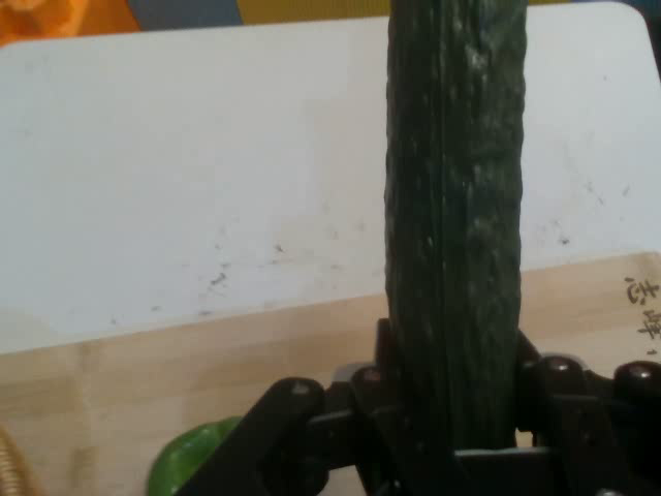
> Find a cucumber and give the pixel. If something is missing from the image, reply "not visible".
(454, 227)
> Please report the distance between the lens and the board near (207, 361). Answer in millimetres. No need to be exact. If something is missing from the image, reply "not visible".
378 mm
